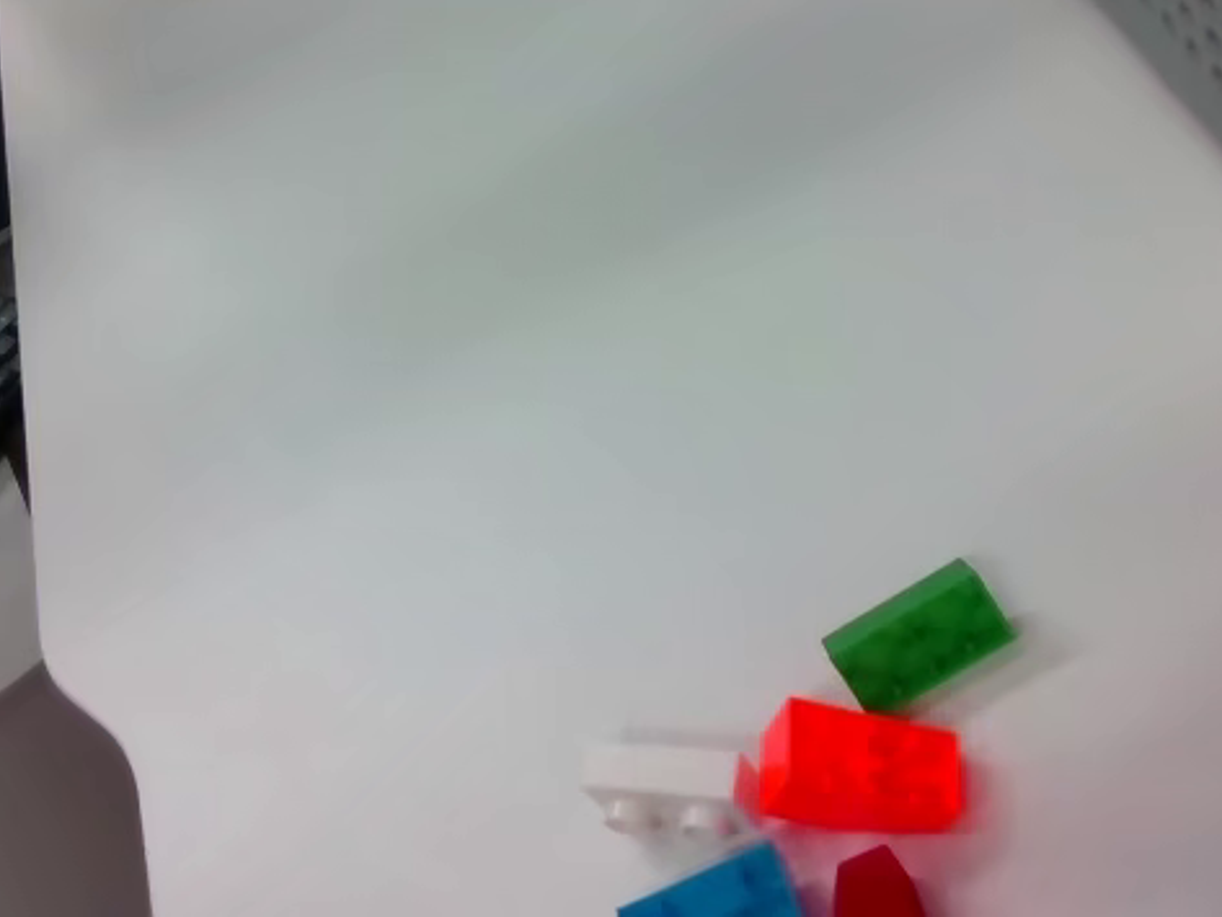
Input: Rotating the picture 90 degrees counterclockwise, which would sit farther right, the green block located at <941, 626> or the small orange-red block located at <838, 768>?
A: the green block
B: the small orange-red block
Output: B
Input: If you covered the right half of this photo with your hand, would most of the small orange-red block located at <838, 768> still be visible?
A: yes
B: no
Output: B
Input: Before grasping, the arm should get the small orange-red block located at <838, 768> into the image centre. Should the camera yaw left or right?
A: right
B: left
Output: A
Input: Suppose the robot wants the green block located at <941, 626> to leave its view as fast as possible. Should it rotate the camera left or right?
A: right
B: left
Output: B
